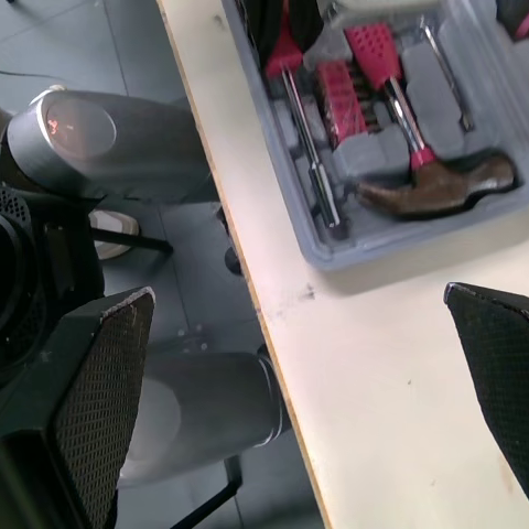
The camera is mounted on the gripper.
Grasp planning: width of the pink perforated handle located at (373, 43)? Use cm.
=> Approximately 2.1 cm.
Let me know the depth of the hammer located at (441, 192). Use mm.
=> Approximately 211 mm.
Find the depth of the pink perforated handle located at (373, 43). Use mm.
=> Approximately 229 mm.
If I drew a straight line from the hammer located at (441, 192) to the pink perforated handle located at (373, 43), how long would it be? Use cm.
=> Approximately 9.0 cm.
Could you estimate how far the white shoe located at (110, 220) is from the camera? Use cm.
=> Approximately 97.9 cm.
